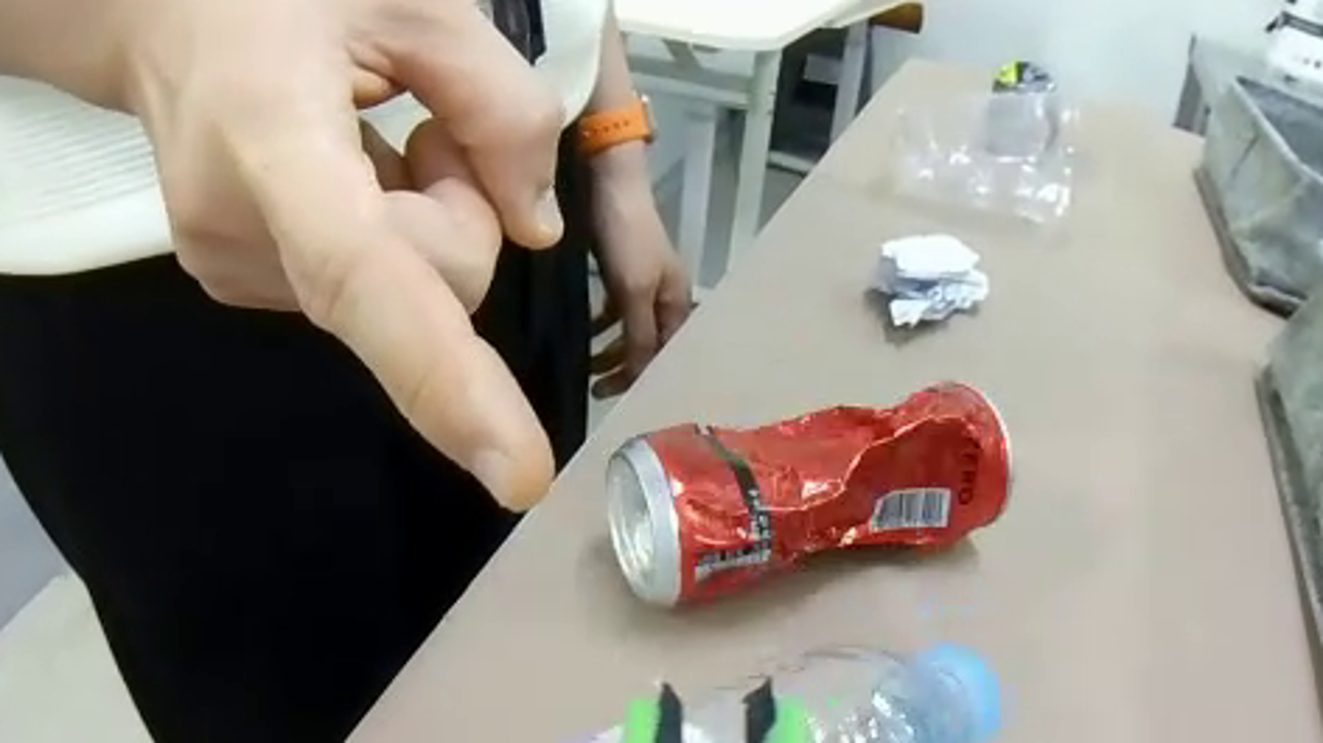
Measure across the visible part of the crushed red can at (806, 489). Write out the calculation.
Physical size ≈ 12.8 cm
Edges: (612, 529), (1008, 449)
Size in pixels = √((1008 - 612)² + (529 - 449)²) = 404 px
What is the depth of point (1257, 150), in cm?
55.4
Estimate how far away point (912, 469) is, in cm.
30.6
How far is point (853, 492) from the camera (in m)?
0.298
